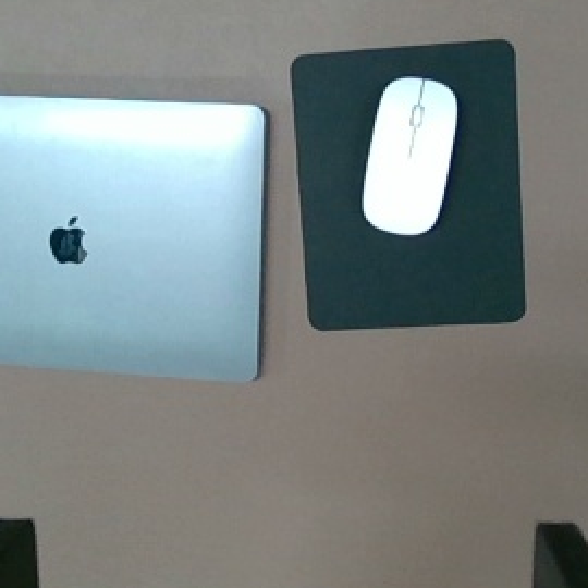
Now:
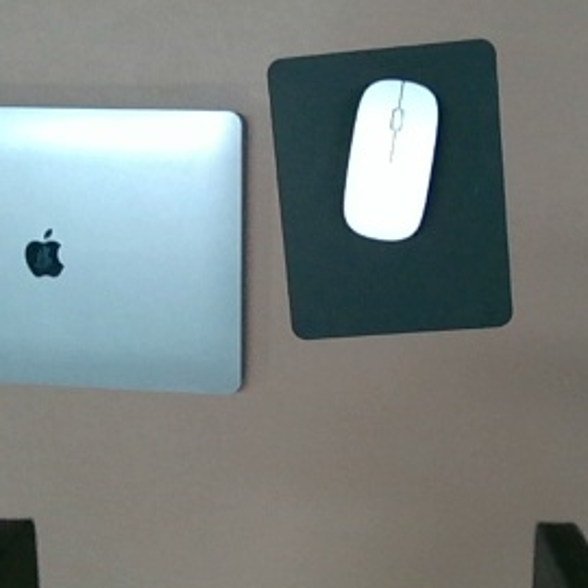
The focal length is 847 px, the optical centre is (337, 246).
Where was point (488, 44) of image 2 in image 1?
[508, 44]
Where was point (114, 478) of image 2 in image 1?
[130, 463]
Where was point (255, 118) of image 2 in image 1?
[278, 112]
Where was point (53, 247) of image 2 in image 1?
[77, 234]
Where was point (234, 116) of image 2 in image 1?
[257, 110]
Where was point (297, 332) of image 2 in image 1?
[313, 323]
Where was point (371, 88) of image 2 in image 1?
[392, 85]
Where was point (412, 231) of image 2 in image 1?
[429, 227]
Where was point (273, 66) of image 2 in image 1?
[296, 62]
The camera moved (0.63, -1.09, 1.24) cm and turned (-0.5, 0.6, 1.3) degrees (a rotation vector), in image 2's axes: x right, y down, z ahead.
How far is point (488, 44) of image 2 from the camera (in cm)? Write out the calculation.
Match in image 1: (508, 44)
Lens distortion: small
Without the rotation = (508, 44) rotated by (0.5, -0.6, -1.3) degrees = (494, 33)
Parallax in y = 33 - 44 = -11 px
Pixels from centre = 33 - 246 = -213 px
Depth = (focal length * move down - pixels from centre * move ahead) / parallax = (847 * (-1.09) - (-213) * 1.24) / (-11) = (-923.23 - (-264.12)) / (-11) = -659.11 / (-11) = 59.9 cm
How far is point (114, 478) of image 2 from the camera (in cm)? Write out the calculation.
Match in image 1: (130, 463)
Lens distortion: small
Without the rotation = (130, 463) rotated by (0.5, -0.6, -1.3) degrees = (126, 460)
Parallax in y = 460 - 478 = -18 px
Pixels from centre = 460 - 246 = 214 px
Depth = (focal length * move down - pixels from centre * move ahead) / parallax = (847 * (-1.09) - 214 * 1.24) / (-18) = (-923.23 - 265.36) / (-18) = -1188.59 / (-18) = 66.0 cm
